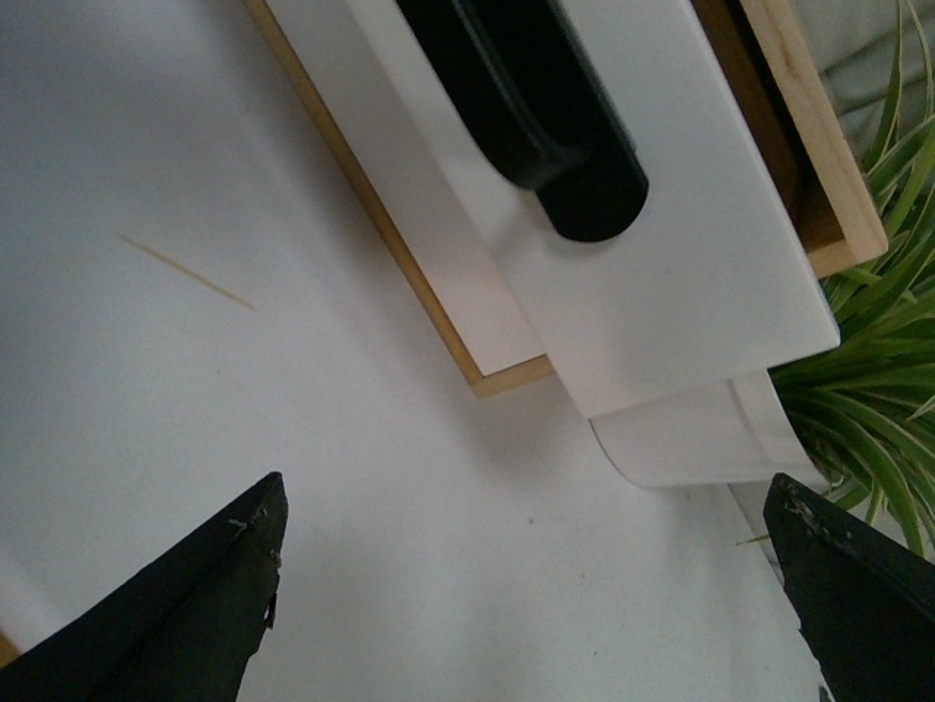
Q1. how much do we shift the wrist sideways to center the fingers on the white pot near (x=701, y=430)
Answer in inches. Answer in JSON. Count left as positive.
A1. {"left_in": -5.5}

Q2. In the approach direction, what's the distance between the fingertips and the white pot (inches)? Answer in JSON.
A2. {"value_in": 8.7}

